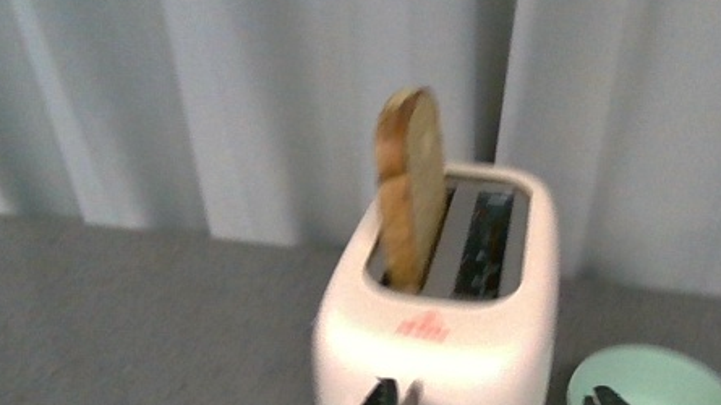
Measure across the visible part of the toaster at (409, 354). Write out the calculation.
True size ≈ 12.2 cm
Opposite edges: (314, 344), (549, 369)
Apparent size = sqrt((549 - 314)^2 + (369 - 344)^2) = 236 px
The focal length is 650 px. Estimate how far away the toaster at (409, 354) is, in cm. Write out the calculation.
Distance = focal length * true size / apparent size = 650 * 12.2 / 236 = 33.6 cm
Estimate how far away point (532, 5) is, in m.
0.494
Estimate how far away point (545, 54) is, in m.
0.522
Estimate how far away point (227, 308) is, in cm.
60.2
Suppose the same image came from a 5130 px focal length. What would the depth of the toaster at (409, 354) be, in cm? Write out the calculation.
Distance = focal length * true size / apparent size = 5130 * 12.2 / 236 = 265.2 cm
